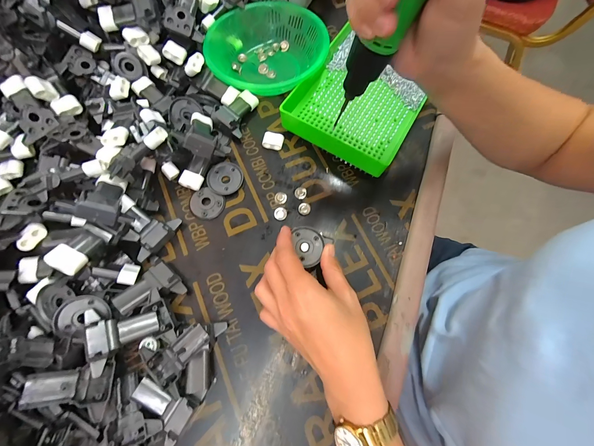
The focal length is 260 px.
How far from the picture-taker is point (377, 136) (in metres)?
0.338

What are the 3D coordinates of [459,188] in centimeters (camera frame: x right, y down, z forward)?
(83.0, -17.4, 133.2)

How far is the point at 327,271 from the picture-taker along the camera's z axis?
25.4 cm

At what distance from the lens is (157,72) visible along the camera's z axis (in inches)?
13.78

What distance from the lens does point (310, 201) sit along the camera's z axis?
320mm

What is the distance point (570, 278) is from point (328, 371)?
18.7cm

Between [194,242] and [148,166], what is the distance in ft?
0.345

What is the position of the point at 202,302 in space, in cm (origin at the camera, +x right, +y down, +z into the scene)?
(-10.2, 8.5, 27.8)

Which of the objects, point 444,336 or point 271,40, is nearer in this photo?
point 444,336

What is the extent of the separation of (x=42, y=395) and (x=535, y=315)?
1.283ft

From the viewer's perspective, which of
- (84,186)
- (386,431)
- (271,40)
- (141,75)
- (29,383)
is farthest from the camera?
(271,40)

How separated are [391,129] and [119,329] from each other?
377mm

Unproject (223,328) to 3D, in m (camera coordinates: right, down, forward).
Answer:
(-0.075, 0.107, 0.265)

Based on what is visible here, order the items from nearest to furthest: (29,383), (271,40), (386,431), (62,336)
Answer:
(386,431), (29,383), (62,336), (271,40)

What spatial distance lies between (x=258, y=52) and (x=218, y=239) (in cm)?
28.7

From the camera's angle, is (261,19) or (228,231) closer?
(228,231)

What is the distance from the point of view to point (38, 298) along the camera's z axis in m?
0.248

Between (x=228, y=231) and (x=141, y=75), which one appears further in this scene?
(x=141, y=75)

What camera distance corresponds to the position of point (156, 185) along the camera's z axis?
12.62 inches

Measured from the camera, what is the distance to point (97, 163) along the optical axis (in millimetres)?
264

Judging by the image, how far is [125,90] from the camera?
0.322 metres

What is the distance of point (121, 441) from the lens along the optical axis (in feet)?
0.752

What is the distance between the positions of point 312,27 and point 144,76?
0.235m
